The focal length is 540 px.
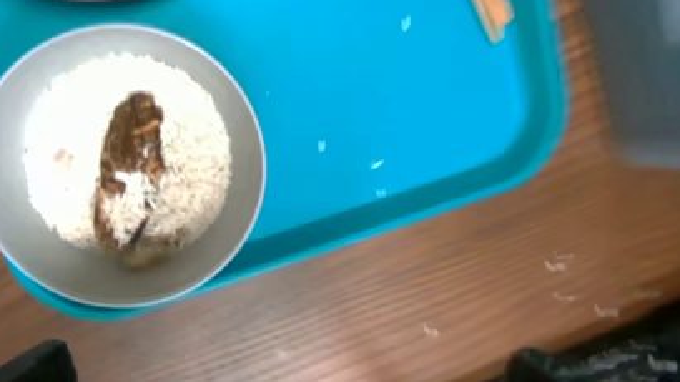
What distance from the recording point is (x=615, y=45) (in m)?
0.31

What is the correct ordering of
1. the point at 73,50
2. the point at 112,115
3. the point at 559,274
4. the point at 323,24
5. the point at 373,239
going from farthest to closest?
the point at 559,274, the point at 373,239, the point at 323,24, the point at 112,115, the point at 73,50

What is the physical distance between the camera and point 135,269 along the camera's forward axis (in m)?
0.25

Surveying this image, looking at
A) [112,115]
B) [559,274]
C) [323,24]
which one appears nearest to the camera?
[112,115]

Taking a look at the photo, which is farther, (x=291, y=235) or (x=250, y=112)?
(x=291, y=235)

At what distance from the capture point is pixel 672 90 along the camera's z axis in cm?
29.0

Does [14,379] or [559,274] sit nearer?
[14,379]

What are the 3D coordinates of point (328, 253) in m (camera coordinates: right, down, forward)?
(-0.007, 0.034, 0.300)

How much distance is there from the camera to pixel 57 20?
241 mm

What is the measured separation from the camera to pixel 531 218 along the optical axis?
331 millimetres

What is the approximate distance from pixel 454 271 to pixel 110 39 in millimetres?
223

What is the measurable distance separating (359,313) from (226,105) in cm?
14.1

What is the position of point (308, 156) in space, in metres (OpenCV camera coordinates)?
(-0.017, -0.018, 0.285)

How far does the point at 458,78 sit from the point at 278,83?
0.326ft

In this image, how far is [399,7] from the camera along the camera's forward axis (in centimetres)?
28.5

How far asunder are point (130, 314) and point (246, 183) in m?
0.09

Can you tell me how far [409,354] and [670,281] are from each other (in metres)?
0.18

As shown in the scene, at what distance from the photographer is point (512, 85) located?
1.019 feet

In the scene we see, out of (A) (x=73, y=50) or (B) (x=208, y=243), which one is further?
(B) (x=208, y=243)

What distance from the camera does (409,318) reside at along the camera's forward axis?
320 mm

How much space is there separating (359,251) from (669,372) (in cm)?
21.1

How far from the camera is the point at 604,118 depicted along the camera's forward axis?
1.094 feet

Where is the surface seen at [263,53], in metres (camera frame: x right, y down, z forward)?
(-0.039, -0.069, 0.270)
